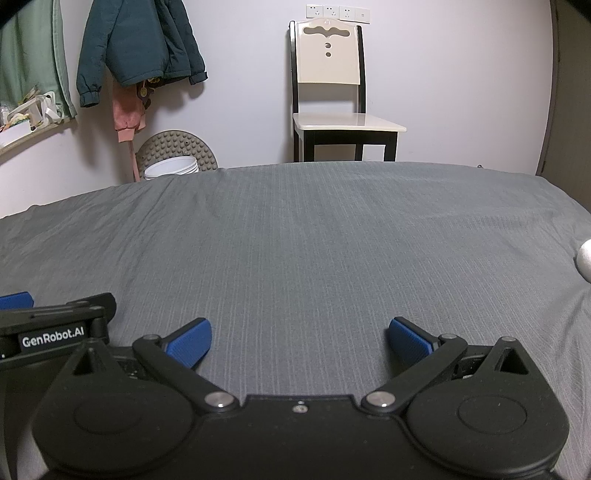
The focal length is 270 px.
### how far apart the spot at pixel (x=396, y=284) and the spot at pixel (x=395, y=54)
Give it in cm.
Around 153.8cm.

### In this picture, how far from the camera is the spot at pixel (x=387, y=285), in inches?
I'd estimate 6.7in.

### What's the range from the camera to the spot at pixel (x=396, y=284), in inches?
Looks like 6.7in.

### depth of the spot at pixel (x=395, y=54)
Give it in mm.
Roughly 1130mm from the viewpoint.

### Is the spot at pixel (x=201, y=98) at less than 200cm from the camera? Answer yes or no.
yes

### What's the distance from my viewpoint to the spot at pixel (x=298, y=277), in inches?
About 7.0in.

